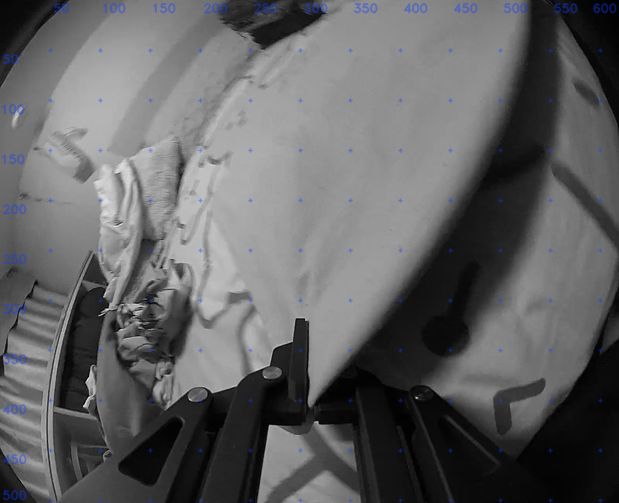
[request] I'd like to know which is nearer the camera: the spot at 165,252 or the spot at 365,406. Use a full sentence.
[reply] The nearer to the camera, of the spot at 165,252 and the spot at 365,406, is the spot at 365,406.
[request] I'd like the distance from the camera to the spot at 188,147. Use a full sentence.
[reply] The distance from the camera to the spot at 188,147 is 0.674 m.
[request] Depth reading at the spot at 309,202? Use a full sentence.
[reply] In this image, the depth of the spot at 309,202 is roughly 0.160 m.
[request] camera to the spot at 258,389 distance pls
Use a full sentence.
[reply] Looking through the camera, the spot at 258,389 is about 0.070 m away.
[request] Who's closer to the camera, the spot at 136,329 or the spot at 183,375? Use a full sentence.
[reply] Of the two, the spot at 136,329 and the spot at 183,375, the one nearest the camera is the spot at 183,375.
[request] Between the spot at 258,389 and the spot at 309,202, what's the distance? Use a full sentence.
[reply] The straight-line distance between the spot at 258,389 and the spot at 309,202 is 0.124 m.
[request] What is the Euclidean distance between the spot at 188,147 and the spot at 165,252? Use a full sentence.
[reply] The distance from the spot at 188,147 to the spot at 165,252 is 0.387 m.
